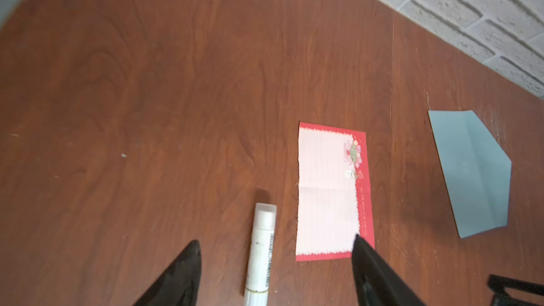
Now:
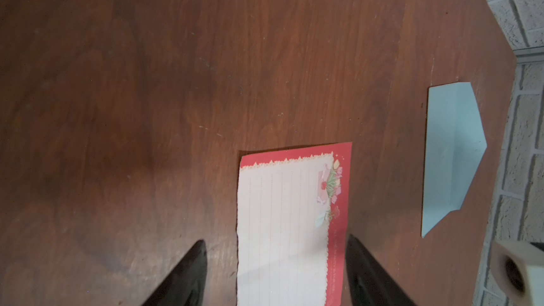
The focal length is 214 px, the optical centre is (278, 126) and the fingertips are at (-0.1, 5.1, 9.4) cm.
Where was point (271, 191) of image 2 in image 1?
[315, 144]
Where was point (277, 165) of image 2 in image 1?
[318, 132]
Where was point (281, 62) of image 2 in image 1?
[317, 85]
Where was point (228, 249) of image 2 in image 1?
[294, 167]
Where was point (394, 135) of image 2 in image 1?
[401, 137]
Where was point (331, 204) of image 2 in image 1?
[355, 167]
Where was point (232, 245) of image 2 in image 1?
[296, 166]
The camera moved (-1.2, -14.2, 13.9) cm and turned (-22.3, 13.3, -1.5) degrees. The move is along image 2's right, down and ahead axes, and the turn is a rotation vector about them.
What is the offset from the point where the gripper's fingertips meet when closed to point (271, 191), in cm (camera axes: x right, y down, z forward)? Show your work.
In image 1: (315, 144)
Lens distortion: small
Corrected for the turn = (315, 144) rotated by (22.3, -13.3, 1.5) degrees = (265, 59)
Parallax in y = 59 - 191 = -132 px
Pixels from centre = 59 - 126 = -67 px
Depth = (focal length × move down - pixels from centre × move ahead) / parallax = (214 × (-14.2) - (-67) × 13.9) / (-132) = (-3038.8 - (-931.3)) / (-132) = -2107.5 / (-132) = 16.0 cm
Right of the camera ≈ -0.5 cm
Down from the camera ≈ 4.5 cm
Offset = (right, down, depth) - fingertips = (-0.5, 4.5, 16.0) - (-0.1, 5.1, 9.4) = (-0.4, -0.6, 6.6) cm
Between the fingers? no
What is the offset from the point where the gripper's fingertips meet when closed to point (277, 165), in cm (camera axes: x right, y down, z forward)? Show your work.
In image 1: (318, 132)
Lens distortion: small
Corrected for the turn = (318, 132) rotated by (22.3, -13.3, 1.5) degrees = (269, 46)
Parallax in y = 46 - 165 = -119 px
Pixels from centre = 46 - 126 = -80 px
Depth = (focal length × move down - pixels from centre × move ahead) / parallax = (214 × (-14.2) - (-80) × 13.9) / (-119) = (-3038.8 - (-1112)) / (-119) = -1926.8 / (-119) = 16.2 cm
Right of the camera ≈ 0.0 cm
Down from the camera ≈ 2.7 cm
Offset = (right, down, depth) - fingertips = (0.0, 2.7, 16.2) - (-0.1, 5.1, 9.4) = (0.1, -2.4, 6.8) cm
Between the fingers? no
